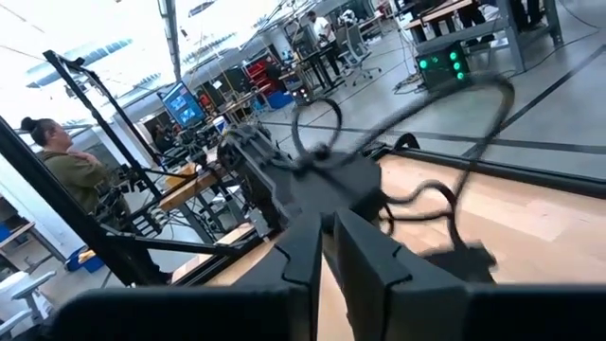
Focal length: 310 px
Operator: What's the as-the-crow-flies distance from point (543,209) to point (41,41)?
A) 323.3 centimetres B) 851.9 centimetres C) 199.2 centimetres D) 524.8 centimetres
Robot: D
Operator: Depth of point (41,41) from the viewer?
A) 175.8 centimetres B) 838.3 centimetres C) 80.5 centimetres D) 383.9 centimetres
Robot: D
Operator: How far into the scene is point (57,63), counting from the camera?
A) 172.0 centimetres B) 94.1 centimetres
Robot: A
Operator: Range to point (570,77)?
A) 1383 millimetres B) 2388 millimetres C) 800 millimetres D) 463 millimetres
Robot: B
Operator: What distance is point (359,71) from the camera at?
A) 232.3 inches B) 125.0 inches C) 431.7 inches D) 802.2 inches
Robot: A
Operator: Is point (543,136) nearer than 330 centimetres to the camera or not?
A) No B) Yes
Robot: B
